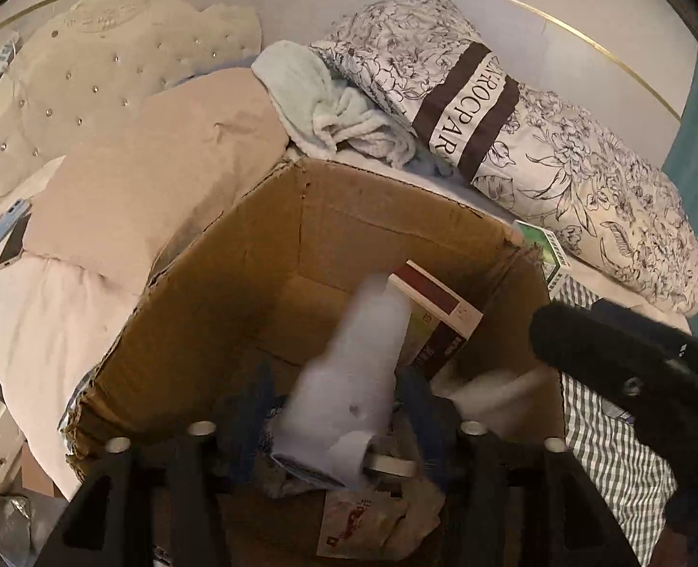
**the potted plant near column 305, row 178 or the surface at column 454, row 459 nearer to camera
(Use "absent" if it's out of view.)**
absent

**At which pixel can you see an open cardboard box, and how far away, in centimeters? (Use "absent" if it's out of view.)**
column 232, row 274, 19.7 cm

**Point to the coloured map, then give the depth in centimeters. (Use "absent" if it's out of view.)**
absent

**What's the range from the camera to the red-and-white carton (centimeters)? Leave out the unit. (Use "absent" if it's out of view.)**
19.5

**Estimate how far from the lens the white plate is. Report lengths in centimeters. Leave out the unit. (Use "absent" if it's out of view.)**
absent

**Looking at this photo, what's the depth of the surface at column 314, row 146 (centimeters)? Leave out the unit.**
51.4

